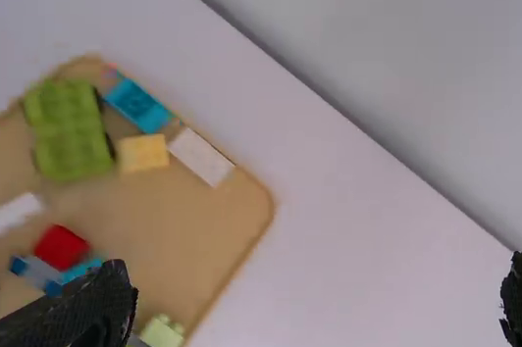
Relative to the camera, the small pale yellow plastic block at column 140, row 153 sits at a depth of 37 cm.
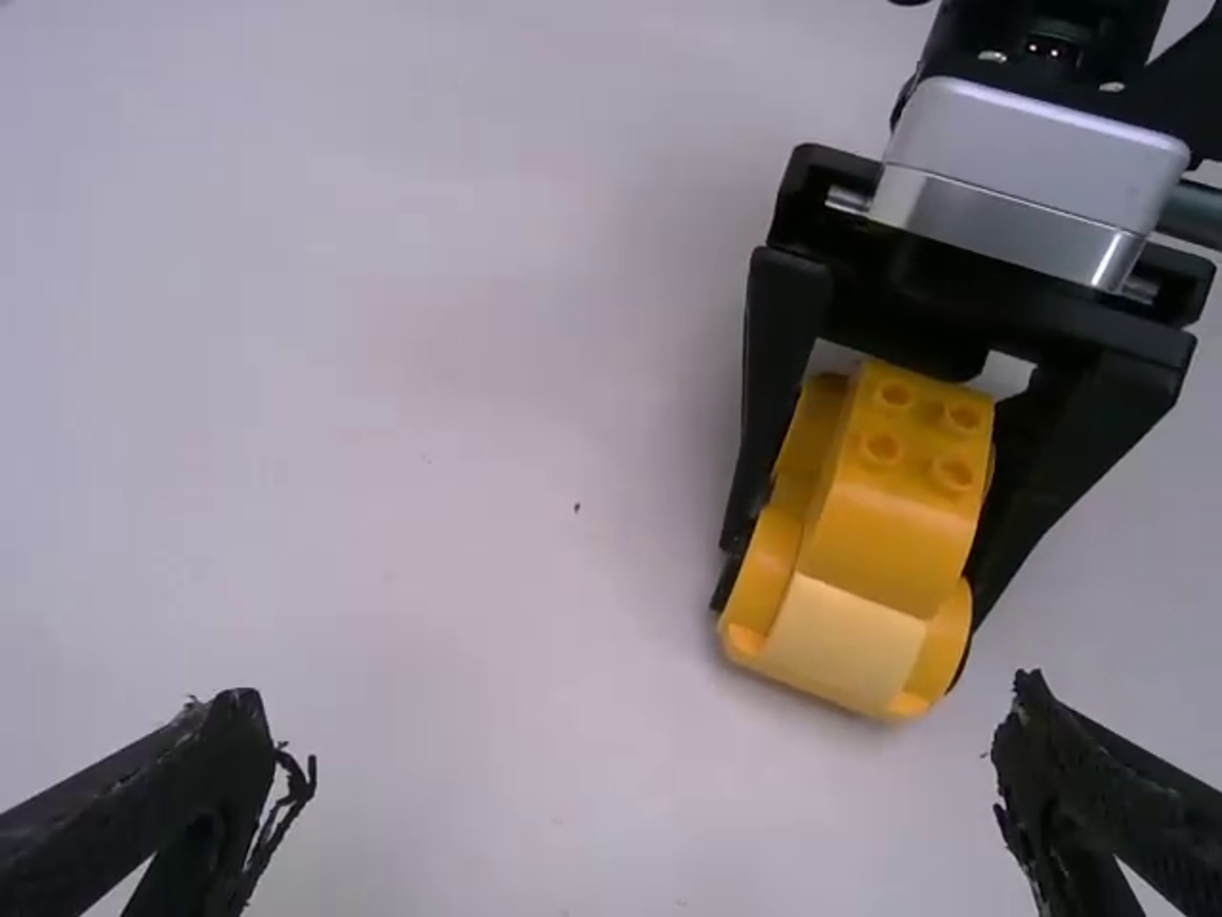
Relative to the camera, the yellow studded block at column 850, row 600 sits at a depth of 17 cm.
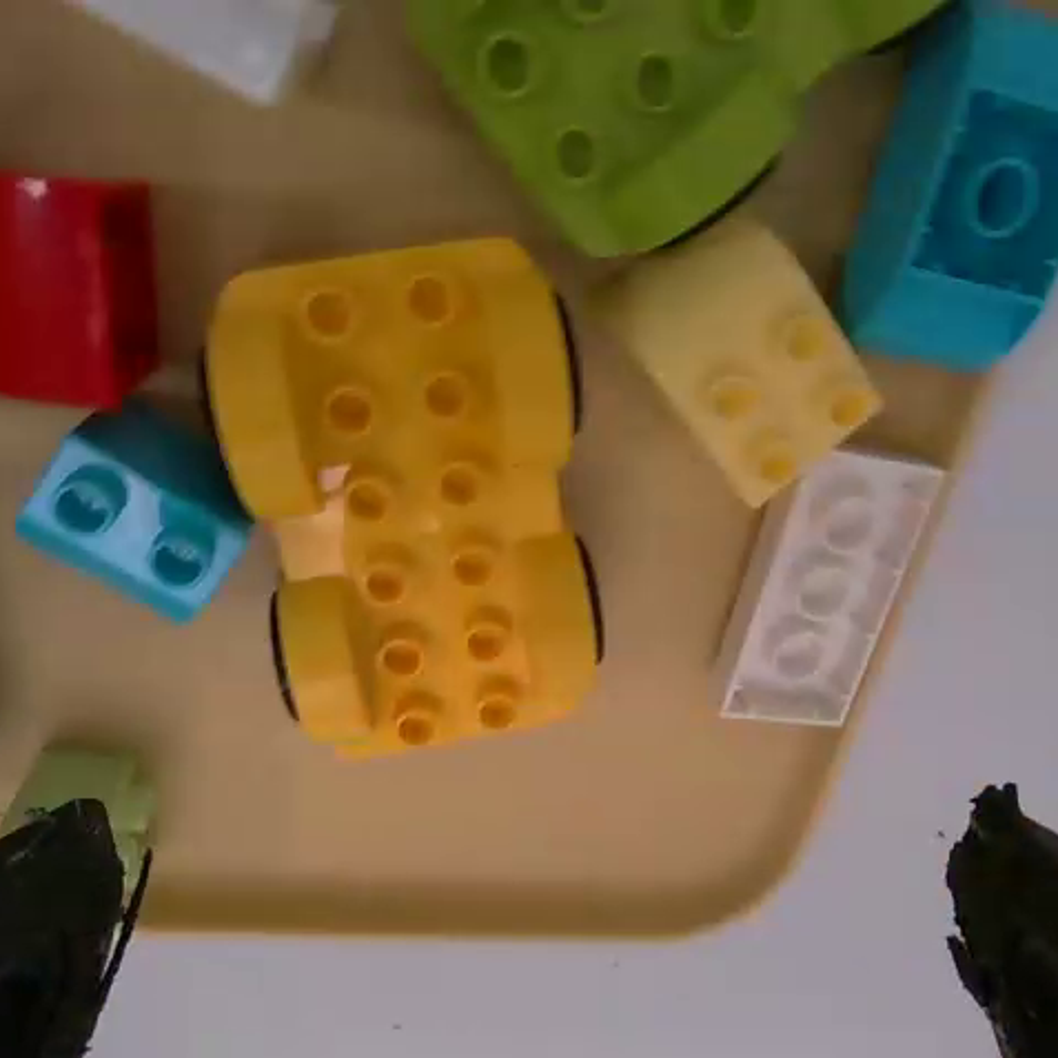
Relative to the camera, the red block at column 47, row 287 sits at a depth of 13 cm.
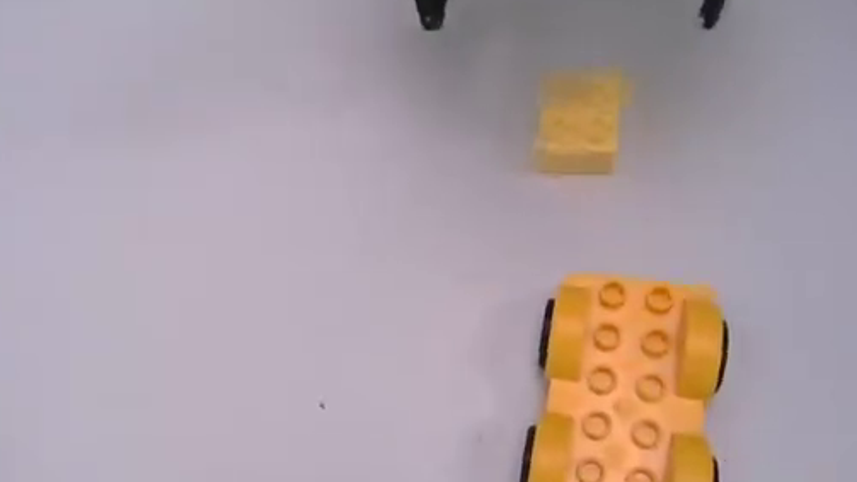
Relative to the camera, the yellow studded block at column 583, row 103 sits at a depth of 27 cm.
